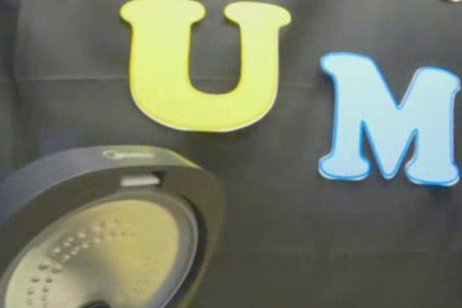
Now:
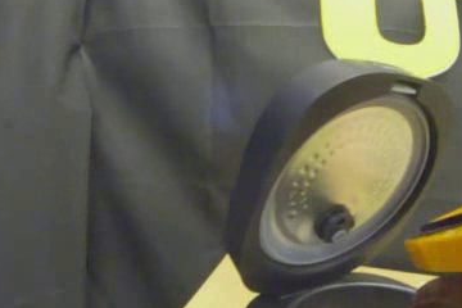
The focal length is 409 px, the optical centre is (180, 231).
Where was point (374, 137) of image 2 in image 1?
[124, 230]
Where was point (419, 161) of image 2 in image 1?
[188, 245]
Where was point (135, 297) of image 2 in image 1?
out of view
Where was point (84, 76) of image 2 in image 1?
out of view
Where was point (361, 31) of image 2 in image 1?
[170, 81]
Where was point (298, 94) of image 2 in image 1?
[2, 207]
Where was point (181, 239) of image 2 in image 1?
out of view
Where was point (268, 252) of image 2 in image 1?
out of view
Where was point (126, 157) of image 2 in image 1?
out of view
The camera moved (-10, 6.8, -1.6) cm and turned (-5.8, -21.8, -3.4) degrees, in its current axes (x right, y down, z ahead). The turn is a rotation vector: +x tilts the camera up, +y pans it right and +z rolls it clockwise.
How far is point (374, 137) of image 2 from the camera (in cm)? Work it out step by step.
In image 1: (124, 230)
Lens distortion: too large to triangulate
Depth ≈ 35.2 cm
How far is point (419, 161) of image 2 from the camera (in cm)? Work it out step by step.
In image 1: (188, 245)
Lens distortion: too large to triangulate
Depth ≈ 38.8 cm
